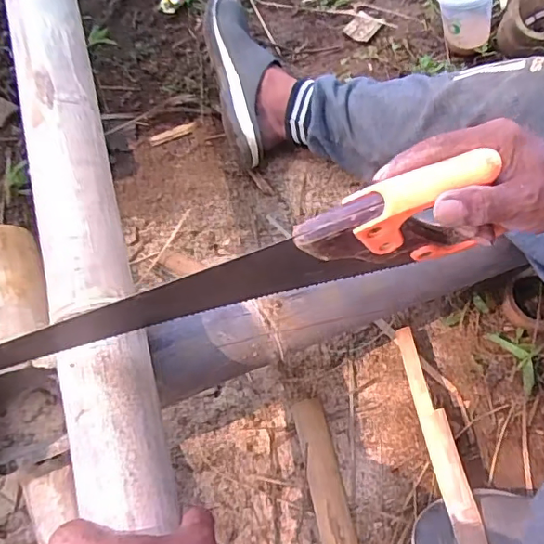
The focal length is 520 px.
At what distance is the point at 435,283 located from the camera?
544 mm

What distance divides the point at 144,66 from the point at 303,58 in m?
0.25

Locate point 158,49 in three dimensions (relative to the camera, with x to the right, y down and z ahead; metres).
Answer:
(-0.167, -0.363, 0.909)

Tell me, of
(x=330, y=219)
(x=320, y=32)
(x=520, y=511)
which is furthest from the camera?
(x=320, y=32)

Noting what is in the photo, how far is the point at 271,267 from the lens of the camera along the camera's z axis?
37.8cm

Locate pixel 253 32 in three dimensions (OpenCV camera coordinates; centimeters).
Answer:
(-1.7, -39.7, 88.5)

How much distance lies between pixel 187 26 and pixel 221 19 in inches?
6.79

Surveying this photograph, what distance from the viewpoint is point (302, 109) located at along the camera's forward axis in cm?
71.0

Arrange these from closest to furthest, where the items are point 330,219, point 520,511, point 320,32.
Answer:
point 330,219 → point 520,511 → point 320,32

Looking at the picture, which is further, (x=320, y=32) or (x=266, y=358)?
(x=320, y=32)

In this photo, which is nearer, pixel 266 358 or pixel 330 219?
pixel 330 219

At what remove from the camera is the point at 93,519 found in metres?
0.40

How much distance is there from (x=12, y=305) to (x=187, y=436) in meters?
0.23

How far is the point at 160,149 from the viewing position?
2.729 feet

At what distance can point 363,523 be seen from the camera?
0.56 meters

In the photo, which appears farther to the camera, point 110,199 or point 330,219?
point 110,199

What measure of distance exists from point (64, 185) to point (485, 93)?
41.3 centimetres

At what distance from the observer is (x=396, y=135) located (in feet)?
1.99

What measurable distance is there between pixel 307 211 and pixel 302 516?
380 millimetres

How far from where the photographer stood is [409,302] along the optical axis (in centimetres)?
54.8

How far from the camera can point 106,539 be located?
0.38 m

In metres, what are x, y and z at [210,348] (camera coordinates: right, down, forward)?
(-0.048, 0.070, 0.517)

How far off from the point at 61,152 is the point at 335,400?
1.244ft
